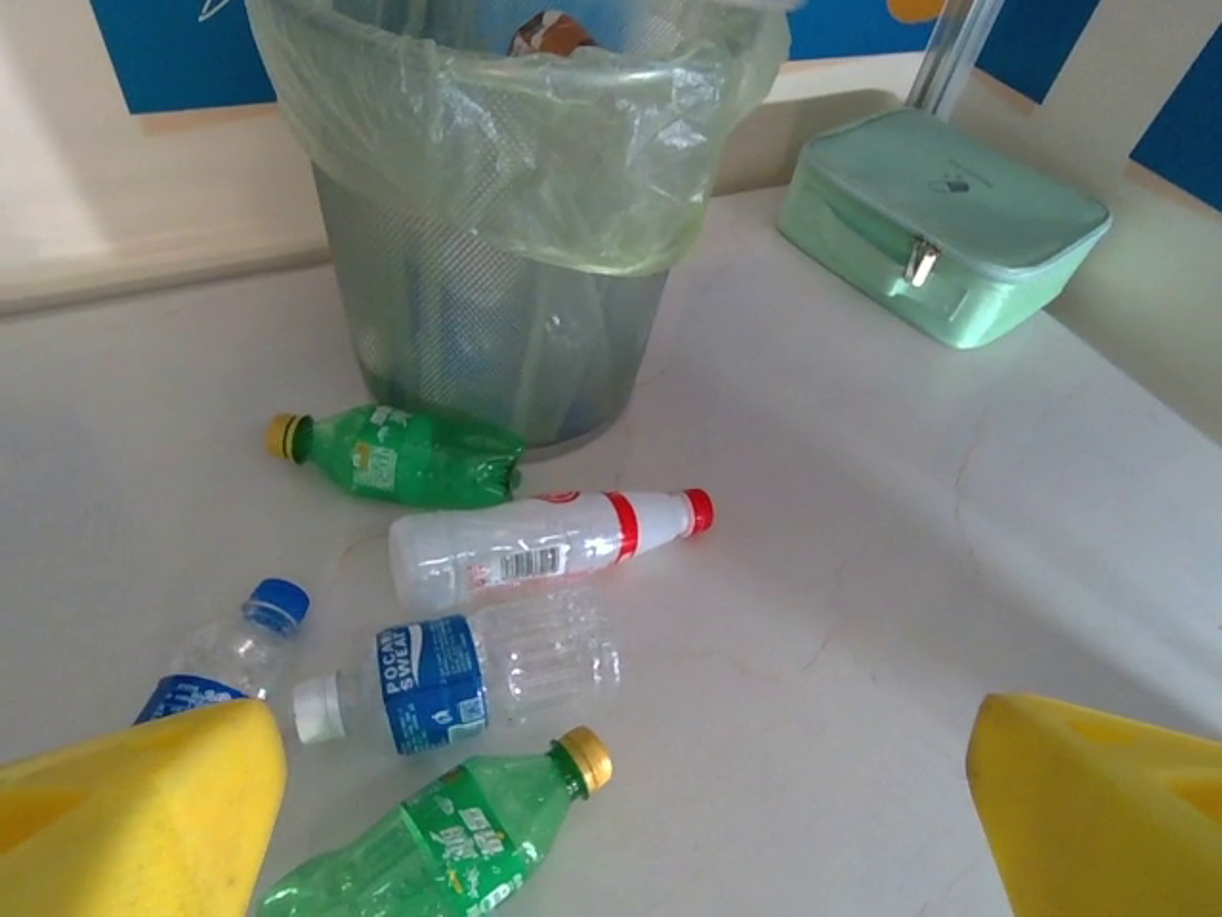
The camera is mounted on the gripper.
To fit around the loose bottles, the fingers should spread 0.05 meters.
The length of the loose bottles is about 0.21 meters.
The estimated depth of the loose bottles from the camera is 0.42 meters.
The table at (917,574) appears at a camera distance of 0.51 meters.
